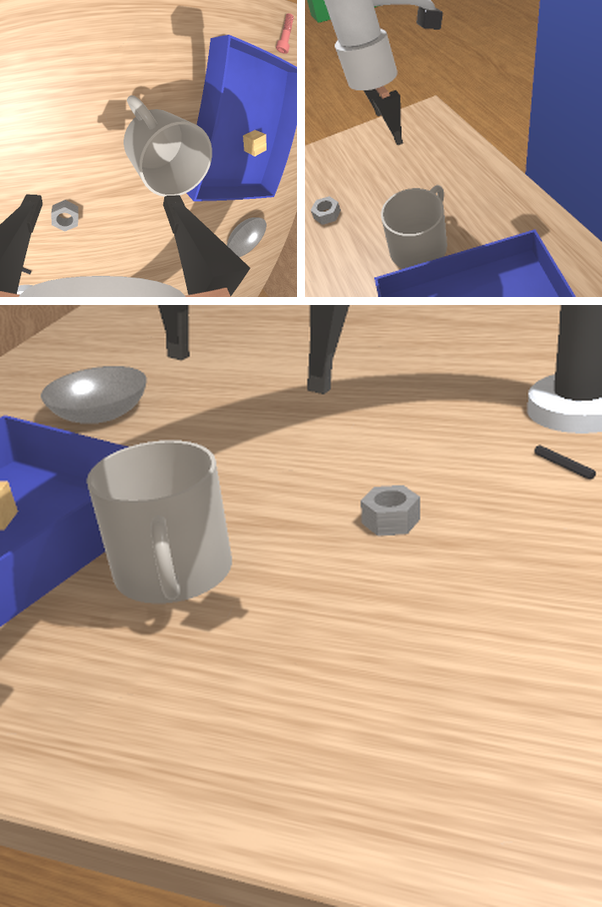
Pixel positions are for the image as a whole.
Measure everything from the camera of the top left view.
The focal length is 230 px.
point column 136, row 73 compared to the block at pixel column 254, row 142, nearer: Point column 136, row 73.
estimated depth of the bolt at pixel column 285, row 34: 31.7 cm.
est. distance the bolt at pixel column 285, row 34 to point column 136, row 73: 28.6 cm.
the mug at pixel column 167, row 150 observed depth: 32.5 cm.
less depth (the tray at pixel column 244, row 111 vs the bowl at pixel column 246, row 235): The tray.
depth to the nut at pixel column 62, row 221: 30.5 cm.
